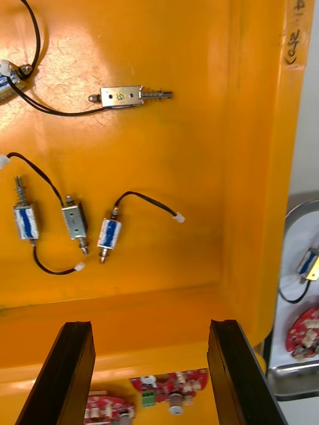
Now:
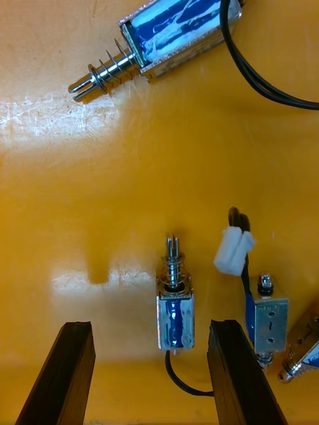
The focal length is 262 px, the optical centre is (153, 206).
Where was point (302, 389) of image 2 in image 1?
[117, 270]
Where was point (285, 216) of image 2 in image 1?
[75, 167]
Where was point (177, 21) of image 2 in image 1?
out of view
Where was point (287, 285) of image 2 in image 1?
[88, 204]
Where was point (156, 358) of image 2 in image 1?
[30, 256]
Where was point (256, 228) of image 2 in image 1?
[63, 173]
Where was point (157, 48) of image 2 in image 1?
out of view
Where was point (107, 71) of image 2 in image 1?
out of view
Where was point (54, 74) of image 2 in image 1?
out of view
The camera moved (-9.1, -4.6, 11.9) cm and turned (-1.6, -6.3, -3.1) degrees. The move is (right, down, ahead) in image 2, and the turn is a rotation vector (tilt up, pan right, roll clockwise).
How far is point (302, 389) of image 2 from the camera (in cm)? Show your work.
Same point in image 1: (117, 270)
Lens distortion: too large to triangulate
Estimated depth ~ 14.2 cm
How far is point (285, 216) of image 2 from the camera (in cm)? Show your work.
Same point in image 1: (75, 167)
Lens distortion: small
Corrected for the turn = (75, 167) rotated by (1.6, 6.3, 3.1) degrees = (108, 157)
Disparity in x = 108 - 285 = -177 px
Pixels from centre = 108 - 153 = -45 px
Depth = (focal length * move right - pixels from centre * move ahead) / disparity = (262 * (-9.1) - (-45) * 11.9) / (-177) = (-2384.2 - (-535.5)) / (-177) = -1848.7 / (-177) = 10.4 cm
